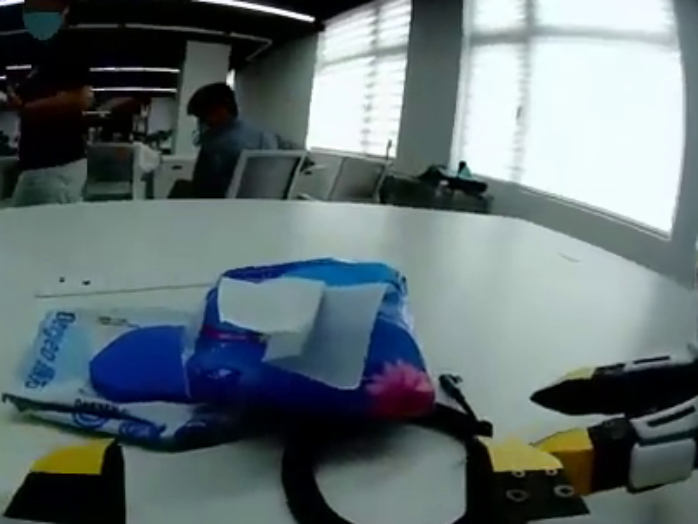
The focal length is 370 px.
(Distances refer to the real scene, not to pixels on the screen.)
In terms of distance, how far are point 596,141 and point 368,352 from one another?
2.212 m

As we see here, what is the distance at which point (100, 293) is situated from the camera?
326 millimetres

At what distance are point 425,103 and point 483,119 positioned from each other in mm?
638

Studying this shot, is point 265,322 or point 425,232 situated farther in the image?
point 425,232

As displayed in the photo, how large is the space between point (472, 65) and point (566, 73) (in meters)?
0.837

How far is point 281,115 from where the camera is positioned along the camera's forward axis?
5251 mm

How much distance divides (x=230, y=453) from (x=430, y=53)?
3289mm

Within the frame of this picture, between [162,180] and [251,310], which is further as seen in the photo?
[162,180]

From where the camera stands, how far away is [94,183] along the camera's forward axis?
7.127 ft

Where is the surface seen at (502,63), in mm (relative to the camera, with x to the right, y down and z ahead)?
(1133, -1407, 2197)

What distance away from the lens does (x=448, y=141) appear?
270.3 cm

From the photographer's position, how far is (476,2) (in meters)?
2.267

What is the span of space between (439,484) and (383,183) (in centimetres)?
281.2

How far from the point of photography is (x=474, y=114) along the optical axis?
2.482m

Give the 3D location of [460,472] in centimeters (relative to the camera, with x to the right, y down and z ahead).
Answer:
(7.0, 12.4, 18.8)

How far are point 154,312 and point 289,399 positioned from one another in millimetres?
156

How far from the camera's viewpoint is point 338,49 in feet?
13.169

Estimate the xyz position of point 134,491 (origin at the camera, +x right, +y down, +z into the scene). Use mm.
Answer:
(-103, 114, 133)

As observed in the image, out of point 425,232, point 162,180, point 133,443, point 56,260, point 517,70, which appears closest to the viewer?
point 133,443

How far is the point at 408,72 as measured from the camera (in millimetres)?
3013

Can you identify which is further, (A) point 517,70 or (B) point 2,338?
(A) point 517,70

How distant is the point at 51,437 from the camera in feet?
0.467

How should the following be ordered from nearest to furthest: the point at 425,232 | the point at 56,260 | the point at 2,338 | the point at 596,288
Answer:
the point at 2,338, the point at 56,260, the point at 596,288, the point at 425,232
